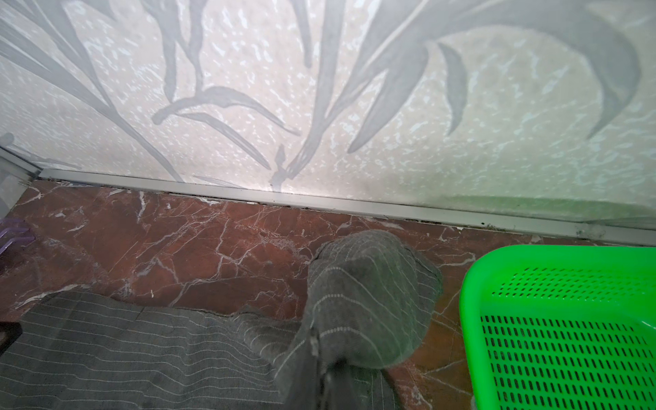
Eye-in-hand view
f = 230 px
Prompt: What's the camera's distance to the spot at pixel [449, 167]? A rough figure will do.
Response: roughly 30 cm

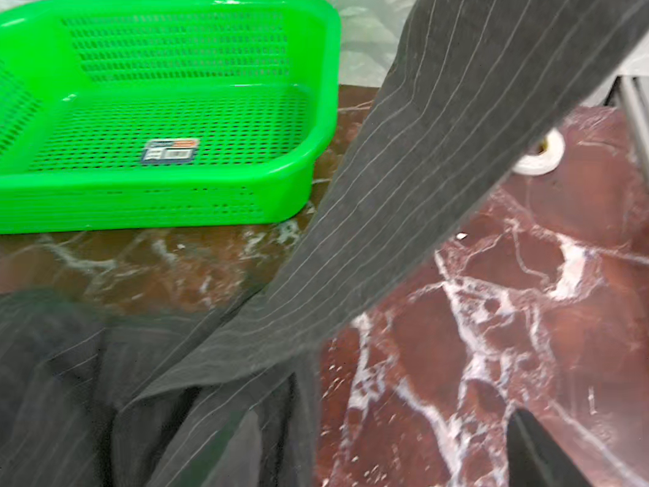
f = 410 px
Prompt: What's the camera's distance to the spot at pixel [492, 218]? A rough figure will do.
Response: roughly 36 cm

